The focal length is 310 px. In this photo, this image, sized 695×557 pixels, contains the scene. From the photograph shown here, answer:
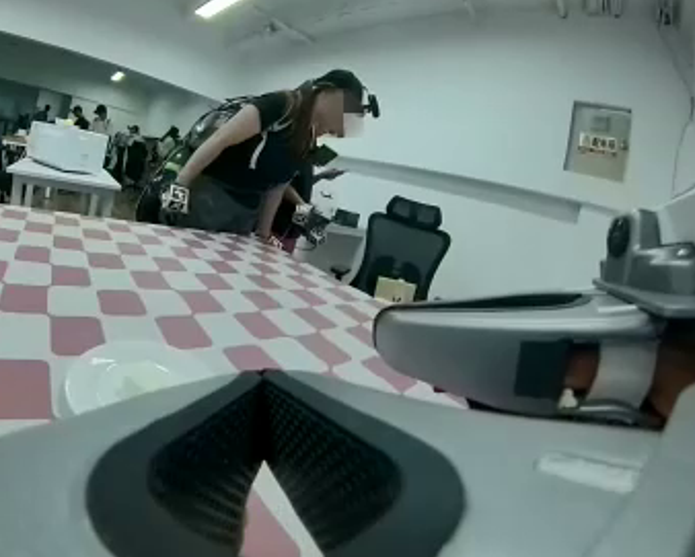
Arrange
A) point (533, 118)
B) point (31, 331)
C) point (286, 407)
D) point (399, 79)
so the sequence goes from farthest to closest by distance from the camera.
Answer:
point (399, 79), point (533, 118), point (31, 331), point (286, 407)

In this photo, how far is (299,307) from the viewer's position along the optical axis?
63.2 centimetres

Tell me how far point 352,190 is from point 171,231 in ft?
8.32

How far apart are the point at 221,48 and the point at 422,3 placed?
3158 millimetres

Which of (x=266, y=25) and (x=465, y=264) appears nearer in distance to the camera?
(x=465, y=264)

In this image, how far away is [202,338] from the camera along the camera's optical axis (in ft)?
1.30

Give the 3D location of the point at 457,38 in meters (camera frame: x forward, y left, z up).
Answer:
(2.422, -1.156, 2.116)

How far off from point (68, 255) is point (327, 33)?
404.5 centimetres

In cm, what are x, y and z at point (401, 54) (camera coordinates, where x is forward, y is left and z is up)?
(272.7, -67.5, 218.9)

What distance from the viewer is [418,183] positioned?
280.5 cm

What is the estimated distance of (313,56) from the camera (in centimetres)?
329.1

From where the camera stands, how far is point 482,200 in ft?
8.30

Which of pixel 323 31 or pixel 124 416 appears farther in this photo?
pixel 323 31

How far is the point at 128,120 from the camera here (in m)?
3.88

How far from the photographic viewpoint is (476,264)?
2567mm

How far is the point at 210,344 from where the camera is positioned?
15.36 inches

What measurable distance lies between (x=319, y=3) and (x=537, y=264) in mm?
3397

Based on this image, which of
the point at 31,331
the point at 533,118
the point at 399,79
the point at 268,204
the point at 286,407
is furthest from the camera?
the point at 399,79

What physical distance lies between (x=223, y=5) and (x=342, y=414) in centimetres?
378.9

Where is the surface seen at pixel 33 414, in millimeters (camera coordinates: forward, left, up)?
(165, 240, -127)

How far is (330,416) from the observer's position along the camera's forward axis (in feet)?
0.27

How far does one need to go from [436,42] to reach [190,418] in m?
3.45

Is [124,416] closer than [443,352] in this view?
Yes
